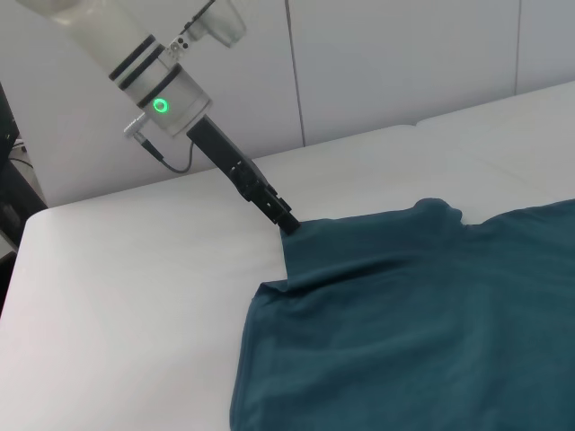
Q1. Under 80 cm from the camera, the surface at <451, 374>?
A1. yes

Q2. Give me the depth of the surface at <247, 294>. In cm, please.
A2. 52.1 cm

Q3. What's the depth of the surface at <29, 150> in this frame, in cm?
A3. 76.1 cm

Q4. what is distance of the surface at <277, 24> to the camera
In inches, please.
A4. 30.2 in

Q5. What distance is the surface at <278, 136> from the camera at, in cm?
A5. 84.6 cm

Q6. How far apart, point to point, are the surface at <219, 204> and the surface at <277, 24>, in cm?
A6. 27.0 cm

